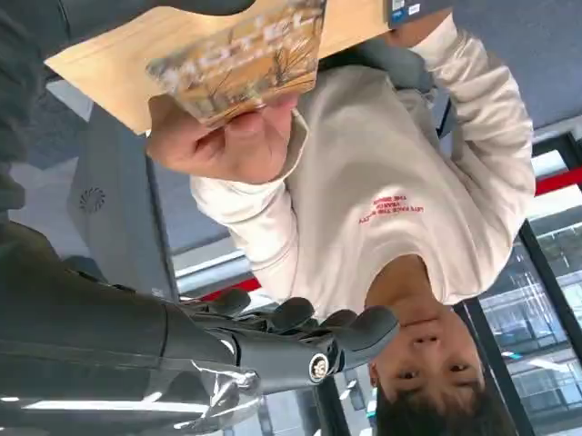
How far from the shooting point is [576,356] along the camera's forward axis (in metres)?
3.06

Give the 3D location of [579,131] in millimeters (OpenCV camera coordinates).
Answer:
(2261, -680, 3056)

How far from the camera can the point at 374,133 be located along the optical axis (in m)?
0.71

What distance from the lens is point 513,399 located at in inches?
122.76

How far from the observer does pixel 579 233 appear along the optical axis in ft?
10.49

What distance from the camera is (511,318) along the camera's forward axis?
3.25 metres

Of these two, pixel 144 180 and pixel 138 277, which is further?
pixel 144 180

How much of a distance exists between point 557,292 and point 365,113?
326.4 cm

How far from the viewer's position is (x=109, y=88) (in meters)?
0.54

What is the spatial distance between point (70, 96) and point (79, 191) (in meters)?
0.44

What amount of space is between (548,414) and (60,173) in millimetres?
3782

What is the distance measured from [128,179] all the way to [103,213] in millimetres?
166

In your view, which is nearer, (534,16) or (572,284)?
(534,16)

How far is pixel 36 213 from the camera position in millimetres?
2335

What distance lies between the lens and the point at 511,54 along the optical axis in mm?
2075

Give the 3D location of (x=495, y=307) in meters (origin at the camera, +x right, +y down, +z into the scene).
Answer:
(1.727, 0.759, 3.305)

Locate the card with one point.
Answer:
(239,56)

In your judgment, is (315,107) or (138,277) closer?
(315,107)
